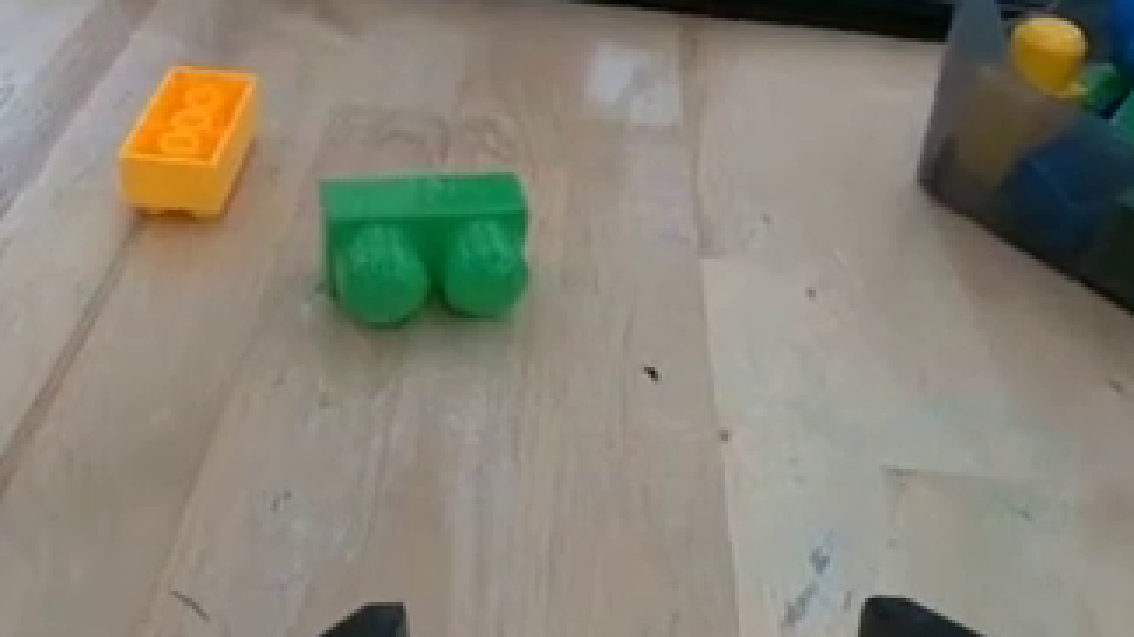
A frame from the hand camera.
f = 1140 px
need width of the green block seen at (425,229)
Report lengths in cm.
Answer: 3.5 centimetres
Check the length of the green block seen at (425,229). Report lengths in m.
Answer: 0.059 metres
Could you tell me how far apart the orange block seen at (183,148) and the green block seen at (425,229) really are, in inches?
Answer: 3.8 inches
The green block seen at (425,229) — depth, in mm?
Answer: 341 millimetres
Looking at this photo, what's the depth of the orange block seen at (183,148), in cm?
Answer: 37.7 centimetres
